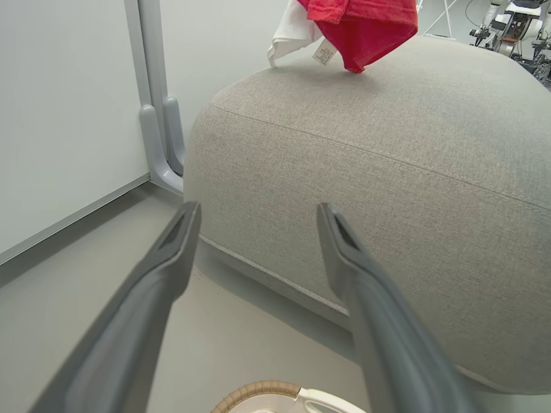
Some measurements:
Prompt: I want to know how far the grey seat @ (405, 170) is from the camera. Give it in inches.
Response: about 12.2 in

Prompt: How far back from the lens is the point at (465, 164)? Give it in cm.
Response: about 30.0 cm

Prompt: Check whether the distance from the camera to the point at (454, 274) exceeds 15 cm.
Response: yes

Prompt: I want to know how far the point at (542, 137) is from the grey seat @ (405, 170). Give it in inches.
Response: about 6.3 in

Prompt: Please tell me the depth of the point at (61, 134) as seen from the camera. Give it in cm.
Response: about 47.6 cm

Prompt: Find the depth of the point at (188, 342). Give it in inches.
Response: about 17.8 in

